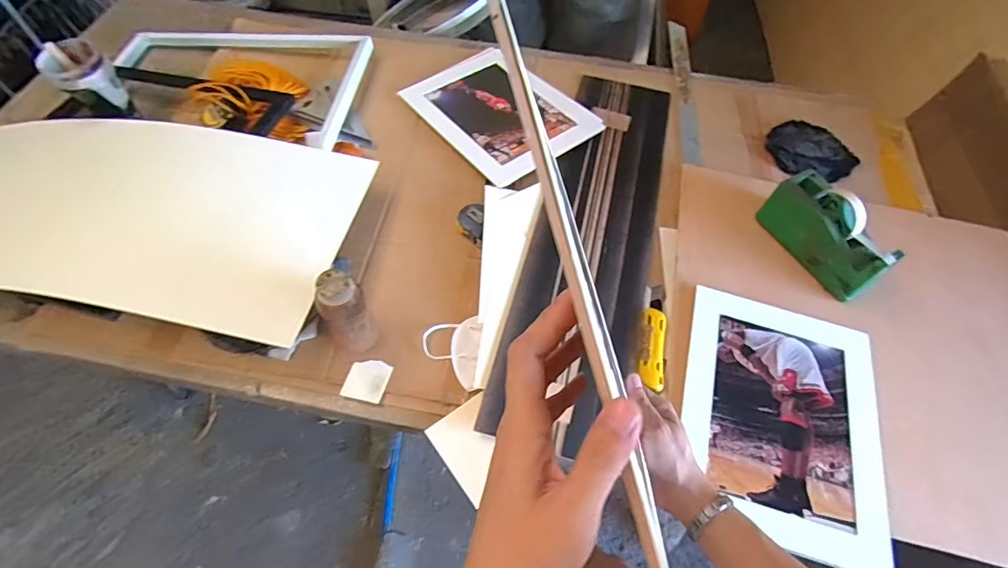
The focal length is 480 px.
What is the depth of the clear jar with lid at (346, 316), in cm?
65.5
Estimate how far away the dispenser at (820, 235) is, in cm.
77.3
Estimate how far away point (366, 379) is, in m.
0.686
